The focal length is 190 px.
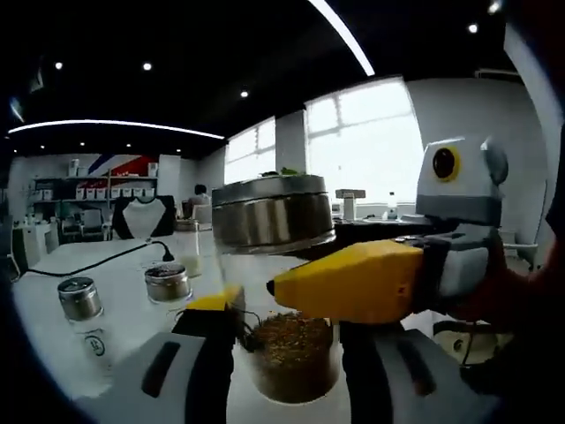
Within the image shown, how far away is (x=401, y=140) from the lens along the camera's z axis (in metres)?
1.920

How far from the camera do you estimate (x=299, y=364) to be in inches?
2.87

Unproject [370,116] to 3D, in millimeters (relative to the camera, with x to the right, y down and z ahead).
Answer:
(1129, -1314, 2149)

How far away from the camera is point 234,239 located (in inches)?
2.90

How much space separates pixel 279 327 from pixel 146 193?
5.129 m

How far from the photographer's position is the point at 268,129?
11.077 ft

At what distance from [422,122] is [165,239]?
273.3 centimetres

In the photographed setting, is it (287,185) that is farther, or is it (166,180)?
(166,180)

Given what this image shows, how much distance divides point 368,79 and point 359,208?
190.5 cm

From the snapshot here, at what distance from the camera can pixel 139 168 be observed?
3616 mm

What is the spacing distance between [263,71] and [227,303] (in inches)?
120.35

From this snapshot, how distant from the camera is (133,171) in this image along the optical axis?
3.474 m

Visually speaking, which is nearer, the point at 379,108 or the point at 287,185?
the point at 287,185

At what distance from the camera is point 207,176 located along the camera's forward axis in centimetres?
479.7

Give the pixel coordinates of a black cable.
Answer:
(99, 262)

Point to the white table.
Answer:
(124, 323)

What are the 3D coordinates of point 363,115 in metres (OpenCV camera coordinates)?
(1.049, -1.349, 2.213)

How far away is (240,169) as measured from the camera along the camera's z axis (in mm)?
3934

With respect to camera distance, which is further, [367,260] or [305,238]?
[305,238]
